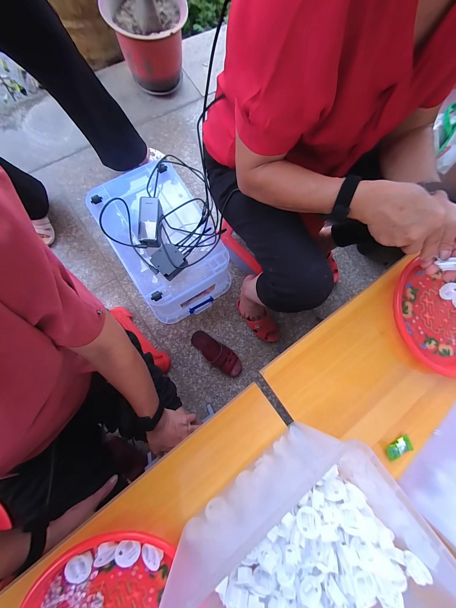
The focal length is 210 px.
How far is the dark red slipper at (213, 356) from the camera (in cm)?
83.0
